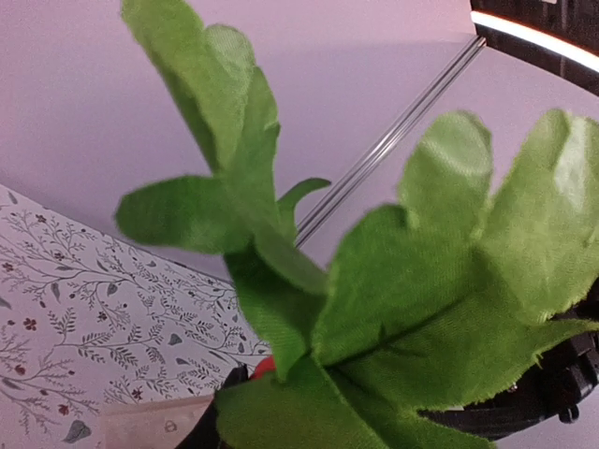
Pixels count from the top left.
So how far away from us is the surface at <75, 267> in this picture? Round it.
Around 14 inches

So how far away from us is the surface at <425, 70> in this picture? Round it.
Around 27 inches

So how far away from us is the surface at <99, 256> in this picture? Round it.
Around 17 inches

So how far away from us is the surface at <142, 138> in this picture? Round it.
Around 18 inches

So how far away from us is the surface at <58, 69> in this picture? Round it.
Around 13 inches

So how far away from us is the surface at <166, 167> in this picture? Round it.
Around 20 inches

